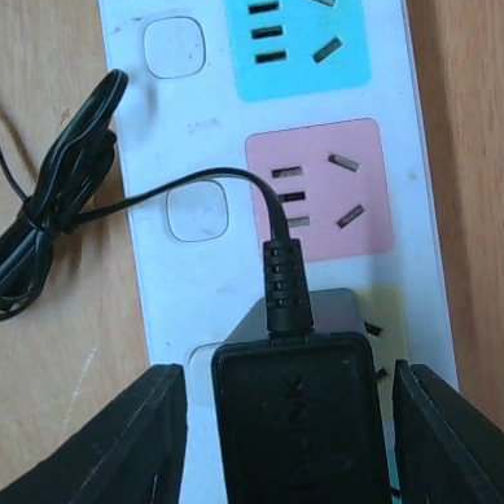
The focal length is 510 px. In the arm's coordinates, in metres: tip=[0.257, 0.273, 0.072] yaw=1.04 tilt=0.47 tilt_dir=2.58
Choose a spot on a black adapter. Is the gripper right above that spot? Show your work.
Black adapter: at (296, 398)
Spot straight below the gripper: (288, 390)
Offset right in the picture ≈ 0.001 m
Offset up in the picture ≈ 0.004 m
Picture right, in the arm's axes = (cos(yaw), sin(yaw)) = (cos(1.04), sin(1.04)) = (0.506, 0.862)
Picture up, in the arm's axes = (-sin(yaw), cos(yaw)) = (-0.862, 0.506)
Move = offset right × picture right + offset up × picture up = 0.001 × (0.506, 0.862) + 0.004 × (-0.862, 0.506) = (-0.003, 0.003) m
New position = tip + move = (0.257, 0.273) + (-0.003, 0.003) = (0.254, 0.276) m
Distance to move = √((-0.003)² + 0.003²) = 0.004 m
Lined up (within 0.02 m)? 0.004 < 0.02, so yes
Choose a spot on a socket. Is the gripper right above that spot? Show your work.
Socket: at (293, 12)
Spot straight below the gripper: (288, 390)
Offset right in the picture ≈ 0.002 m
Offset up in the picture ≈ 0.084 m
Picture right, in the arm's axes = (cos(yaw), sin(yaw)) = (cos(1.04), sin(1.04)) = (0.506, 0.862)
Picture up, in the arm's axes = (-sin(yaw), cos(yaw)) = (-0.862, 0.506)
Move = offset right × picture right + offset up × picture up = 0.002 × (0.506, 0.862) + 0.084 × (-0.862, 0.506) = (-0.071, 0.044) m
New position = tip + move = (0.257, 0.273) + (-0.071, 0.044) = (0.186, 0.317) m
Distance to move = √((-0.071)² + 0.044²) = 0.084 m
Lined up (within 0.02 m)? 0.084 ≥ 0.02, so no
